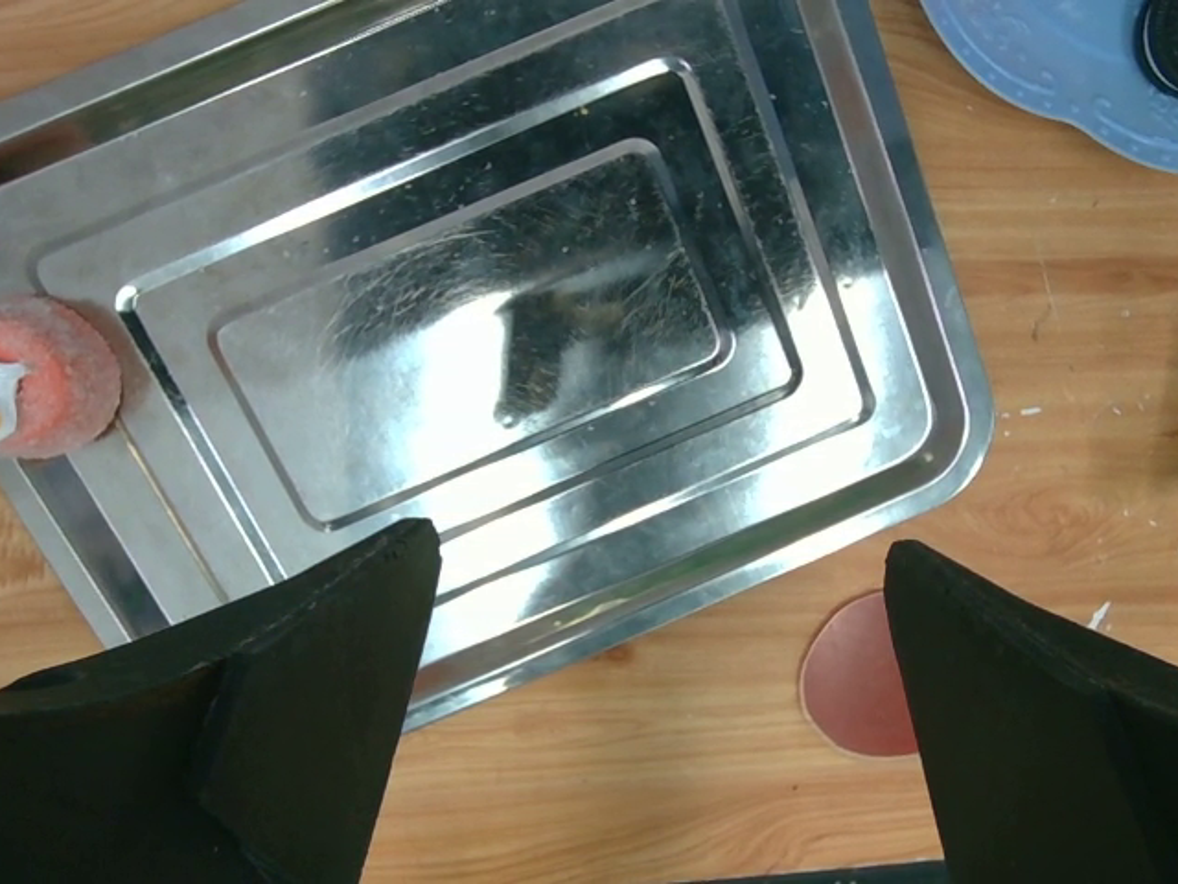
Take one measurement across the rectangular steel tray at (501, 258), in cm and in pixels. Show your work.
Real size ≈ 34.8 cm
Edges: (9, 496), (905, 128)
Size in the image = sqrt((905 - 9)^2 + (496 - 128)^2) = 969 px
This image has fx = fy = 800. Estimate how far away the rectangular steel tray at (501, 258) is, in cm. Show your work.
Distance from the camera = focal length * real size / size in the image = 800 * 34.8 / 969 = 28.7 cm
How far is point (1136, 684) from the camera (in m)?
0.08
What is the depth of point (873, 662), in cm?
34.2
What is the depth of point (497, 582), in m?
0.32
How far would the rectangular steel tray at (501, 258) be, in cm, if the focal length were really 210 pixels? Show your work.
Distance from the camera = focal length * real size / size in the image = 210 * 34.8 / 969 = 7.5 cm
